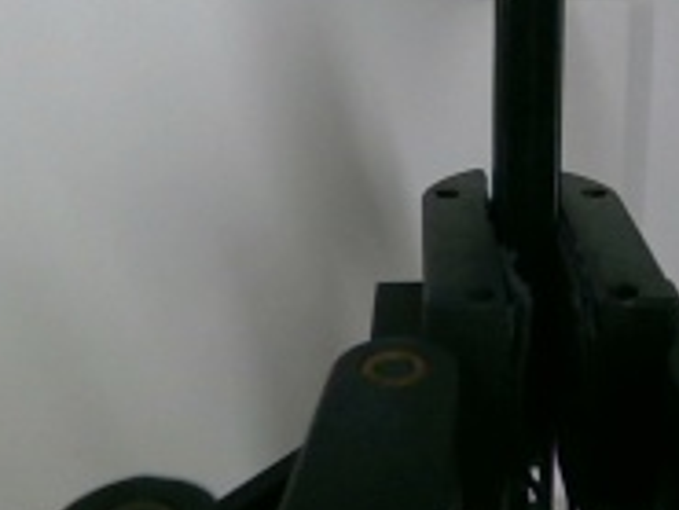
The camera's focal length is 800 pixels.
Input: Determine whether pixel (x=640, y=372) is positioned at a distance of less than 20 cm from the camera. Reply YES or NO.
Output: YES
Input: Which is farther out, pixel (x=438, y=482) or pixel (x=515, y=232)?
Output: pixel (x=515, y=232)
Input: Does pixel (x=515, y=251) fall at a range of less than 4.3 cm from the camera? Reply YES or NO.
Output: NO
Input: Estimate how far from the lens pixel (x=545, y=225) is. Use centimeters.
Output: about 9.1 cm
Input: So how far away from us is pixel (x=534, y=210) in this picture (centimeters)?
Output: about 9.0 cm
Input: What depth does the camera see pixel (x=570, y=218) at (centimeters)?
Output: about 9.2 cm
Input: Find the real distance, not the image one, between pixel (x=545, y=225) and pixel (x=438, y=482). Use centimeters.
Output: about 4.0 cm
